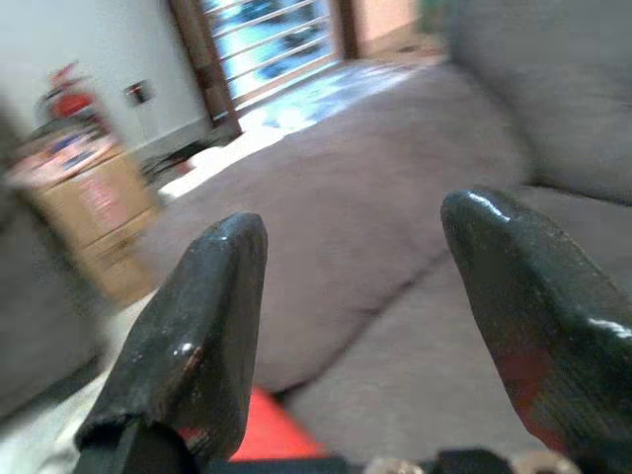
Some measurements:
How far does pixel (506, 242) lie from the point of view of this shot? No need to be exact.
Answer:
I'd say 7 centimeters.
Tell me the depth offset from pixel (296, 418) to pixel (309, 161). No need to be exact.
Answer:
Pixel (309, 161) is farther by 7 centimeters.
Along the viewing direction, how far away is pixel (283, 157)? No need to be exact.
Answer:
Roughly 50 centimeters.
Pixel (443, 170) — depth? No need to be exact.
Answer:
About 52 centimeters.
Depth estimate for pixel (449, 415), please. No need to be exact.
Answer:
About 36 centimeters from the camera.
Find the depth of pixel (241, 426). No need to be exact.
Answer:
Maybe 7 centimeters.
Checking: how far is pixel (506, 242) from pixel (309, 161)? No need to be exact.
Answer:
About 43 centimeters.
